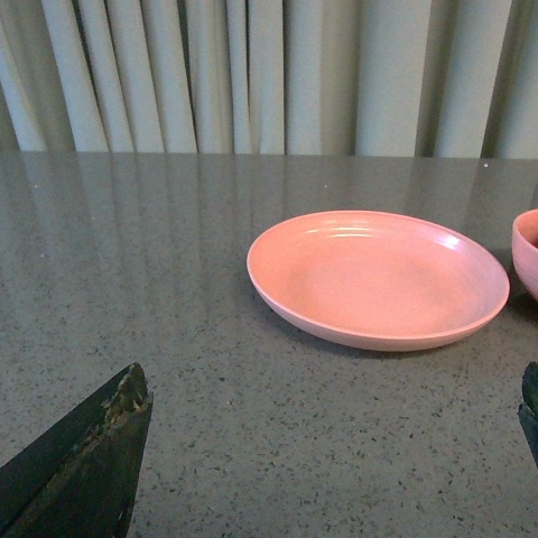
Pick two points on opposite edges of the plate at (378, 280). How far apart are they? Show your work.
True size ≈ 18.0 cm
Edges: (248, 268), (507, 294)
Size in pixels = √((507 − 248)² + (294 − 268)²) = 260 px
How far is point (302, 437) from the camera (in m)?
0.230
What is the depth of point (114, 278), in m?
0.371
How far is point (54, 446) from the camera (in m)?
0.072
